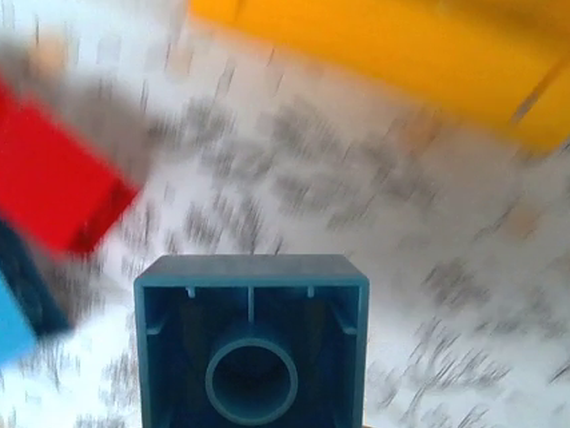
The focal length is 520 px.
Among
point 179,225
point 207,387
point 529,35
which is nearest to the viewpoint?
point 207,387

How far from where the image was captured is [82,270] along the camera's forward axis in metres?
0.179

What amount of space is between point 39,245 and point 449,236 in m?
0.146

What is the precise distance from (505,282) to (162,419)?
0.486ft

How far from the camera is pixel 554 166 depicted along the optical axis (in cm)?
19.5

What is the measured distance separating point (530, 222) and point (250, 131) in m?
0.105

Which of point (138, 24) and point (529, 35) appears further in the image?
point (138, 24)

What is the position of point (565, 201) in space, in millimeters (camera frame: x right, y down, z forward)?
(99, -4, 194)

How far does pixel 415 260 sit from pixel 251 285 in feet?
0.417

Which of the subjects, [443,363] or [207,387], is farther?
[443,363]

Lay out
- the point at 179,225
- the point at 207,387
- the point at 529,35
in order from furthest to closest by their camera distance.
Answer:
the point at 179,225 > the point at 529,35 > the point at 207,387

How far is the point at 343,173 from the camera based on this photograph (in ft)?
0.621

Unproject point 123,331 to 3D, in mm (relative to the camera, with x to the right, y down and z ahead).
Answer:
(-57, 41, 178)

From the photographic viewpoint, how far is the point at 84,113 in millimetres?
185

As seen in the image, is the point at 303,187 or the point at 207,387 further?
the point at 303,187

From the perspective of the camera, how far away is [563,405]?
7.29 inches

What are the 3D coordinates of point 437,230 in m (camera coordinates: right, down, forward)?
(0.053, 0.006, 0.189)

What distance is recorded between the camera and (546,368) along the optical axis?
0.186 metres

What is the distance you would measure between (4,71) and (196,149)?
76 millimetres

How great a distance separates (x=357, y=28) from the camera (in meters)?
0.155

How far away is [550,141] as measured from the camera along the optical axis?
0.534 feet

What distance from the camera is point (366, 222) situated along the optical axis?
0.616 feet

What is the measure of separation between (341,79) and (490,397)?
12.4cm
